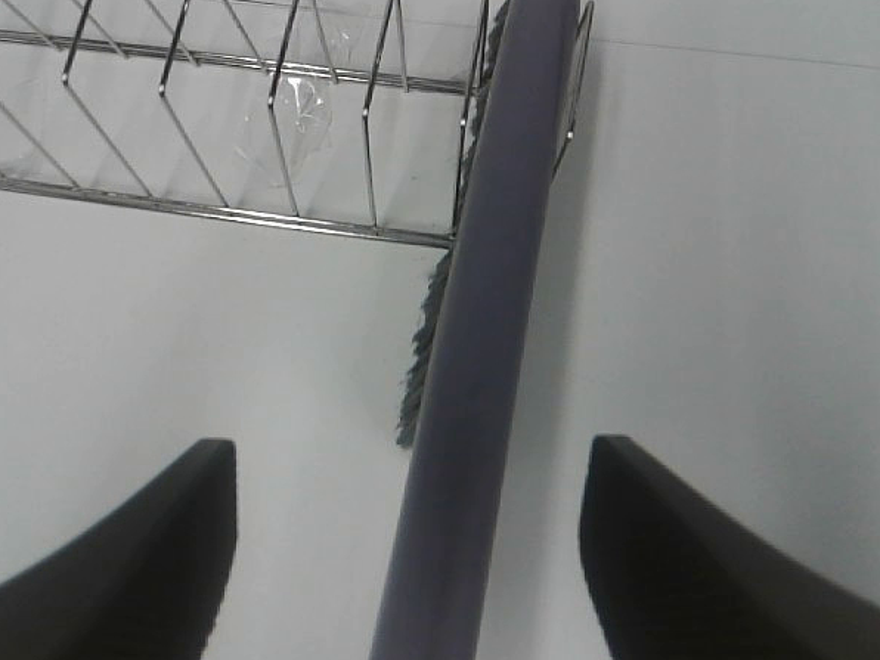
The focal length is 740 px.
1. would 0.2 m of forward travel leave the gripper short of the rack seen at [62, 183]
yes
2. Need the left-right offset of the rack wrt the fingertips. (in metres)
left 0.175
